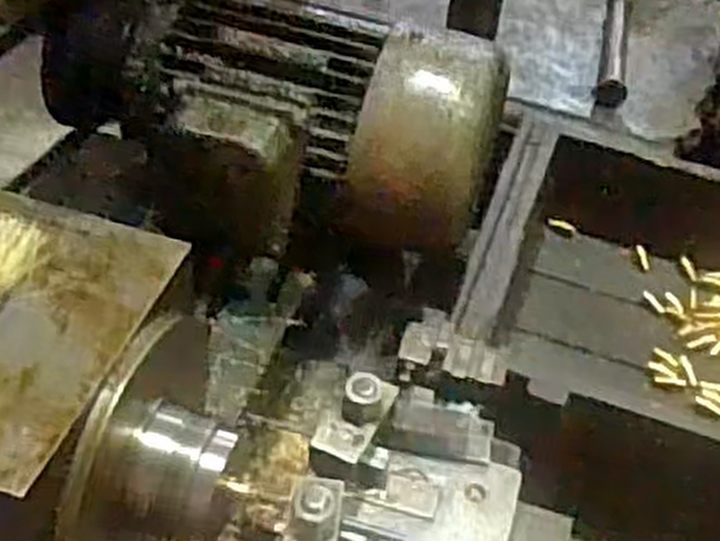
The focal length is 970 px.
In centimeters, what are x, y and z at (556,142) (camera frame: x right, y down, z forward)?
(17.6, -11.4, 86.1)

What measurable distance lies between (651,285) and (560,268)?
0.08 metres

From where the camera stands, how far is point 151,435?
0.46 metres

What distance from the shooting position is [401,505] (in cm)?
50.7

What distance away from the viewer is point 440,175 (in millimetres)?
696

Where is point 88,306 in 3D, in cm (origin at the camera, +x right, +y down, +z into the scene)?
(-12.6, 1.7, 45.6)

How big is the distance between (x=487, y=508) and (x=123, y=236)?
23.5 centimetres

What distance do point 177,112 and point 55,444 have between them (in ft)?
1.05

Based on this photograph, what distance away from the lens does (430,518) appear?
50.5 cm

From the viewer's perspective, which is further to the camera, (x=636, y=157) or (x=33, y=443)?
(x=636, y=157)

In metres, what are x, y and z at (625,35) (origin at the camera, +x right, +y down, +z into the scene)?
(0.275, -0.242, 0.988)

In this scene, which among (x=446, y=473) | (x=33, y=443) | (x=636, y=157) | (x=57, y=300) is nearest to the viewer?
(x=33, y=443)

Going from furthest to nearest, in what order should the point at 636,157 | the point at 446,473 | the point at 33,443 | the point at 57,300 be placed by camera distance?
the point at 636,157 > the point at 446,473 > the point at 57,300 > the point at 33,443

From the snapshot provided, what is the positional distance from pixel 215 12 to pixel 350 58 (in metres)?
0.12

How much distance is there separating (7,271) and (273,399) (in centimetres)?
37.4

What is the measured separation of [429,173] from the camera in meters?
0.70

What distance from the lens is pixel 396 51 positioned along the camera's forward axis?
70.2 cm

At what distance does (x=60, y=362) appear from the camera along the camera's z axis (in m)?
0.43

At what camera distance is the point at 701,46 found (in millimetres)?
1032

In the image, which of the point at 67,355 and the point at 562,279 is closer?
the point at 67,355

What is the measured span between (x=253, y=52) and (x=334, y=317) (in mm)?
278

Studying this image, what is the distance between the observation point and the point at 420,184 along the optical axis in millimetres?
701

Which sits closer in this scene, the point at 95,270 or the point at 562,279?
the point at 95,270
